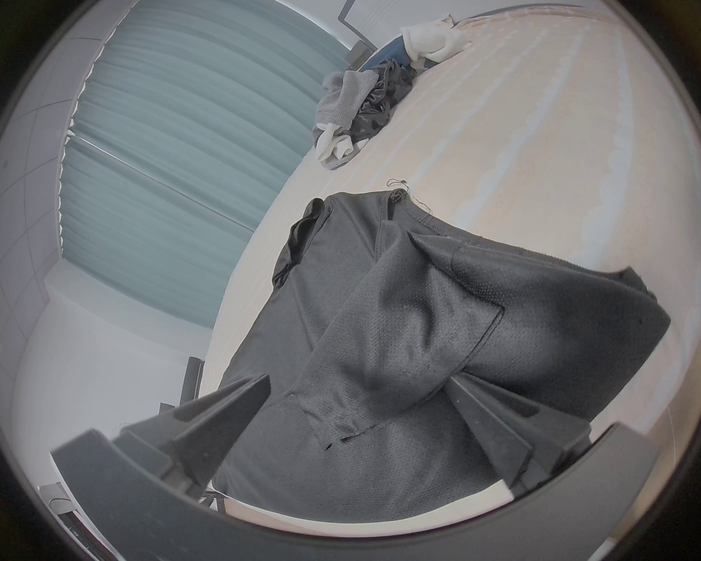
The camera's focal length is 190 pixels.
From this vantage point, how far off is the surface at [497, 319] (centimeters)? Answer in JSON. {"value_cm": 7.2}
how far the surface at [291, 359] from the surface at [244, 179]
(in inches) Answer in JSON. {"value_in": 64.8}
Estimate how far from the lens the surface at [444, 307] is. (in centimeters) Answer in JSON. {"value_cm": 9.1}
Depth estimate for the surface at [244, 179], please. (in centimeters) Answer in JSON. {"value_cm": 131.1}
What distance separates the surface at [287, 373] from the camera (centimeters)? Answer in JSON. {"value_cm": 19.5}
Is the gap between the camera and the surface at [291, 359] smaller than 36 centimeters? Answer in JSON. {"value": true}
